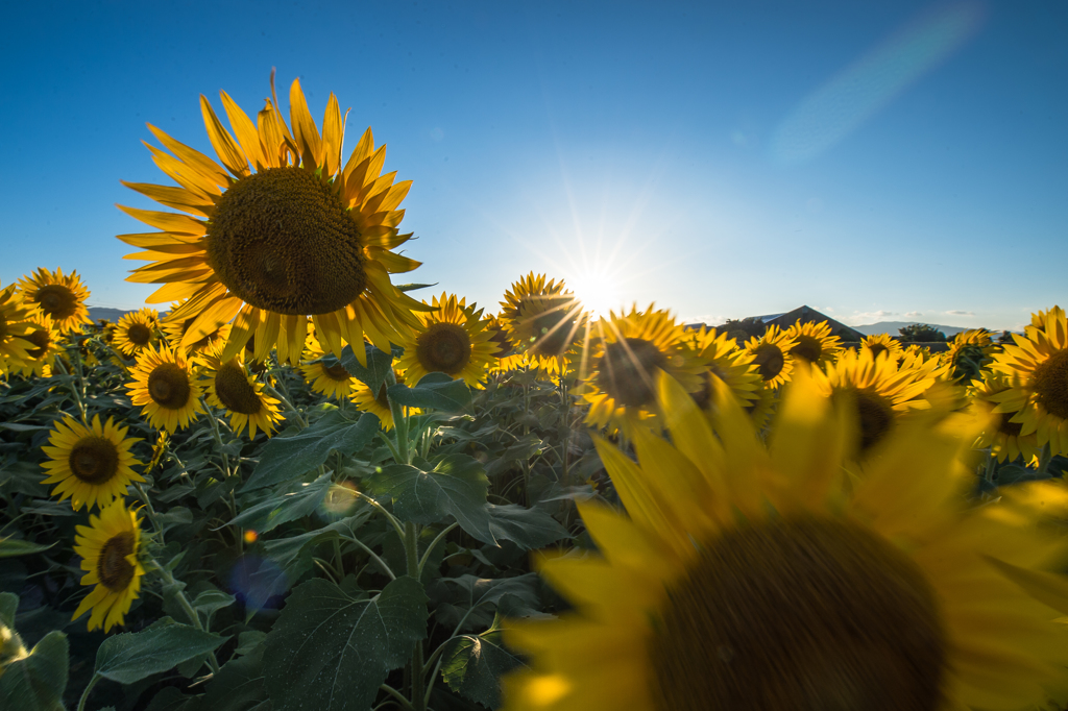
Operator: In the actual world, the large green leaf at (340,643) is how far from the sunflower center disc at (286,245)? (in inches) Number only.
Robot: 13.7
Operator: In the actual world, the surface at (948,535) is how far from the surface at (211,297)? (in inches) Number only.
Robot: 24.5
Operator: In the actual world, the surface at (297,610) is how far from the surface at (890,389)? (in inches) Number only.
Robot: 25.3
Operator: The surface at (211,297) farther than the sunflower center disc at (286,245) by? (in inches) Number only.
Robot: 3.7
Operator: Please tell me the depth of the large green leaf at (340,643) as seen from the camera. (in inches) Number only.
Robot: 17.2
Operator: Relative to the camera, is the surface at (297,610) nearer than the surface at (890,389)? True or false?
Robot: True.
Operator: In this image, is the surface at (948,535) over 4 inches away from the camera? True or false?
Robot: True.
